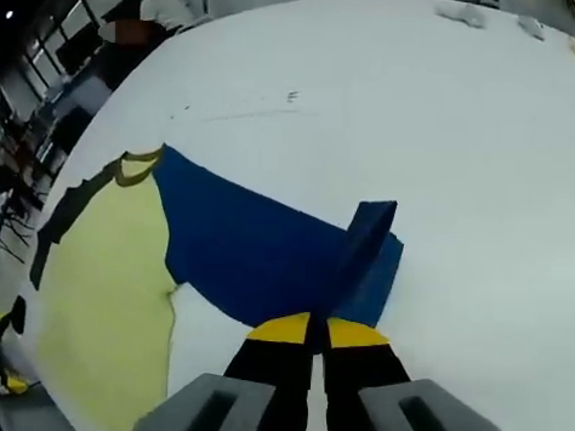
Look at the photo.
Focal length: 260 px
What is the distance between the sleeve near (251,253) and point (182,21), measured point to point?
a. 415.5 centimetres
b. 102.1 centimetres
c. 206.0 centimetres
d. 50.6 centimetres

c

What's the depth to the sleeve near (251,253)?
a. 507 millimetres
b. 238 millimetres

b

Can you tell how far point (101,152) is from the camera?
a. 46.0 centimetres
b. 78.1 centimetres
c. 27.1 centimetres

a

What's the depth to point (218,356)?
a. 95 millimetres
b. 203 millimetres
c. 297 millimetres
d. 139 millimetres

b

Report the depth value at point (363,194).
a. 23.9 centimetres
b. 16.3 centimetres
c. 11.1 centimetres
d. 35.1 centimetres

a

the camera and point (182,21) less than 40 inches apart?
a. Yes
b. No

b

